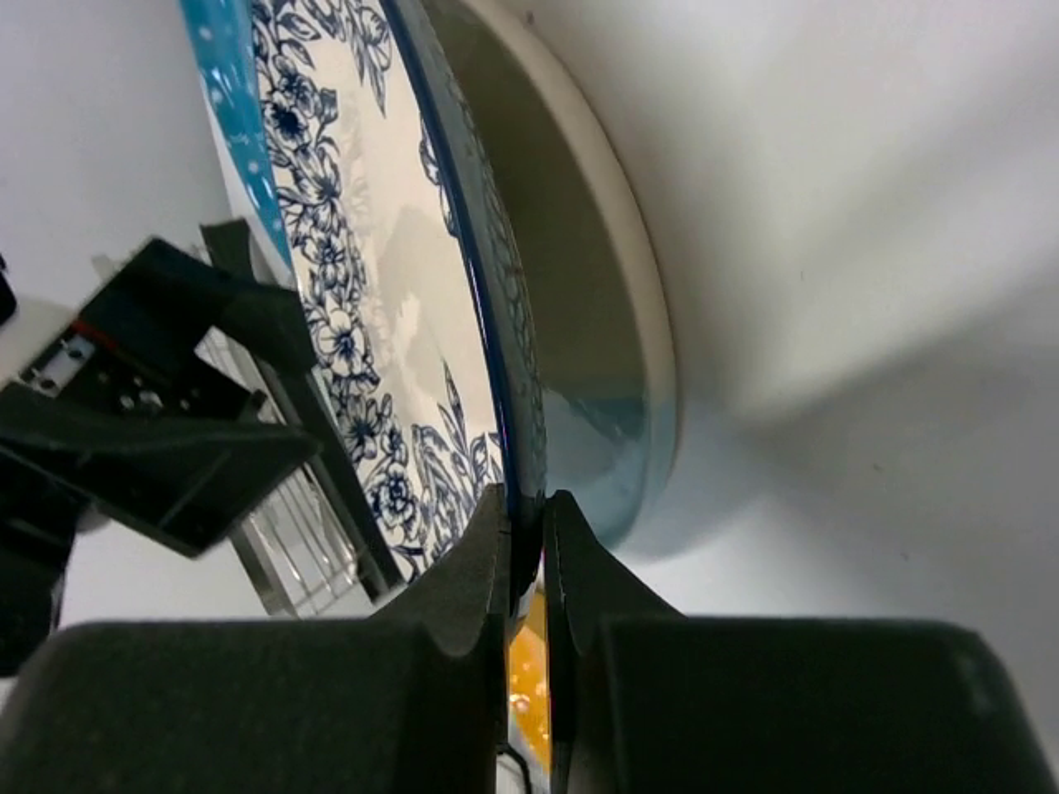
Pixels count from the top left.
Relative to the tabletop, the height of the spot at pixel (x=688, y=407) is 0.0cm.
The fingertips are 5.1cm off the tabletop.
